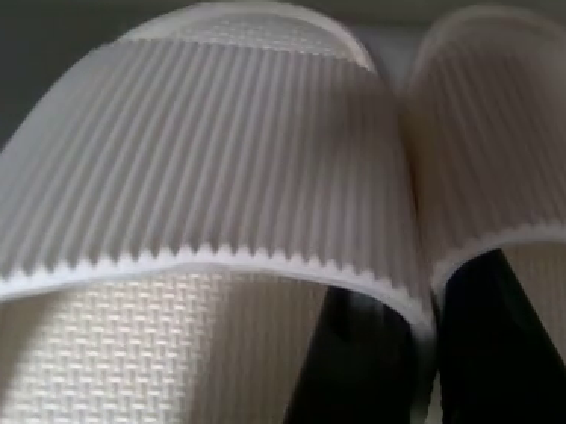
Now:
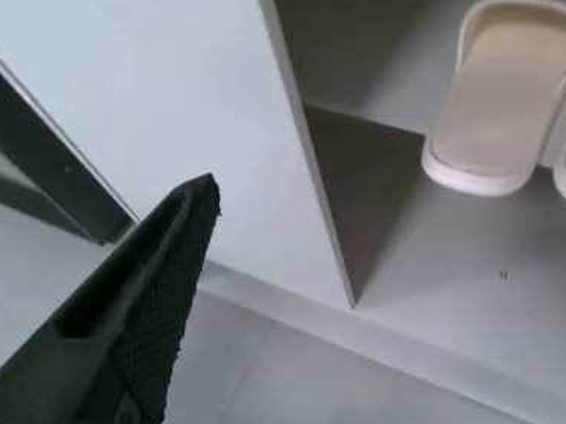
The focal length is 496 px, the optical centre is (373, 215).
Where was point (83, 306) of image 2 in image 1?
on the gripper
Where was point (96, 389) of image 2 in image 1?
on the gripper
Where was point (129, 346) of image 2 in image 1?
on the gripper
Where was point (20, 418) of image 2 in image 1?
on the gripper
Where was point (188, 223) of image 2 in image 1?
on the gripper
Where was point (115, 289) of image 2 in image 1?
on the gripper
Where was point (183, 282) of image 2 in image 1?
on the gripper
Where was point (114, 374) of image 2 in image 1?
on the gripper
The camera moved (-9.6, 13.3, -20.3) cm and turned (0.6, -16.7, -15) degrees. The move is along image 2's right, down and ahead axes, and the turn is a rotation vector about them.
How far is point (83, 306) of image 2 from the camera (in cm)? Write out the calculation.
Match in image 1: it moves with the camera, so can't triangulate
Depth: about 7.7 cm
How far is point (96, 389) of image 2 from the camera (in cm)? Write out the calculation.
Match in image 1: it moves with the camera, so can't triangulate
Depth: about 6.7 cm
